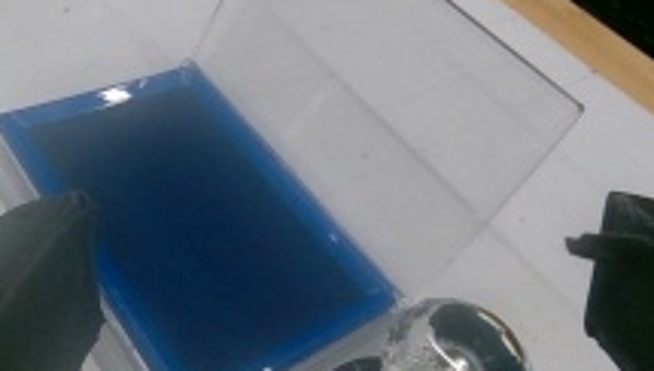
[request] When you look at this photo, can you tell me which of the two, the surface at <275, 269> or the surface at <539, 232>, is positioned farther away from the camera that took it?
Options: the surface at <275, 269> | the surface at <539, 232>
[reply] the surface at <539, 232>
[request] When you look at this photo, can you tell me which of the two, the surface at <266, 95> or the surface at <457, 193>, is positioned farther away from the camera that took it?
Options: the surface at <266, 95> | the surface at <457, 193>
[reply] the surface at <266, 95>
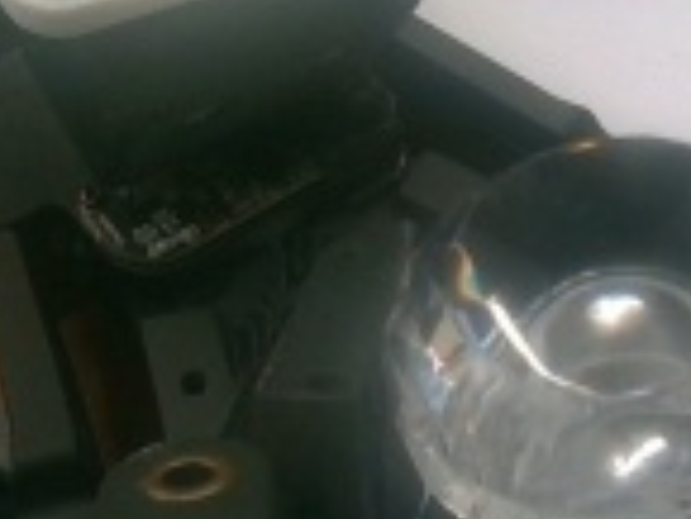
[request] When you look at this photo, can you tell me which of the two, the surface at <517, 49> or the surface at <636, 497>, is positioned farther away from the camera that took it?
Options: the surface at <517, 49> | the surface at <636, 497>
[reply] the surface at <517, 49>
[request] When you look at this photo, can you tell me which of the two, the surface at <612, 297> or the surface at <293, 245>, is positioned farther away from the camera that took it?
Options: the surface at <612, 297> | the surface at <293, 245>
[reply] the surface at <293, 245>
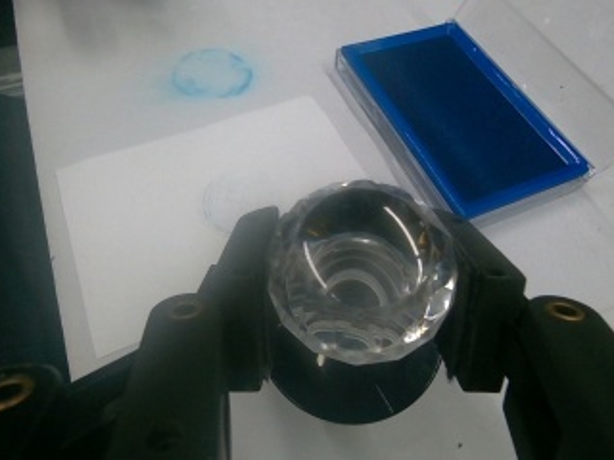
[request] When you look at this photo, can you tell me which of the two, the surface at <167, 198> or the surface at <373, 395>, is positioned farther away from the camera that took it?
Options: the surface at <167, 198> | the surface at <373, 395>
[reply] the surface at <167, 198>
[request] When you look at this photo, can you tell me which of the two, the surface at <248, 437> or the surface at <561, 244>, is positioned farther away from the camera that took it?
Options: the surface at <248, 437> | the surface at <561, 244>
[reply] the surface at <561, 244>
